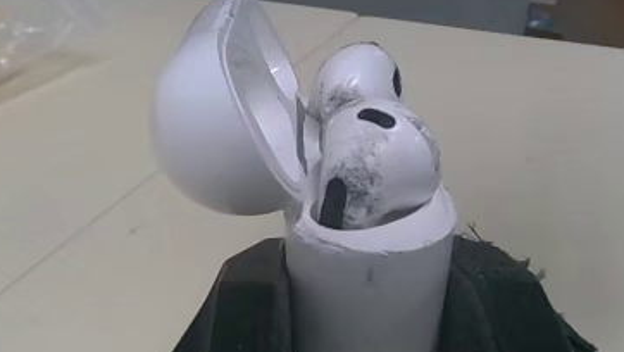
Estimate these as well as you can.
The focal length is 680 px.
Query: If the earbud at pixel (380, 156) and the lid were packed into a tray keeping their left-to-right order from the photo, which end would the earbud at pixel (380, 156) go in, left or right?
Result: Right.
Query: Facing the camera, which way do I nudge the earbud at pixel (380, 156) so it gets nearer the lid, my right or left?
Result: Right.
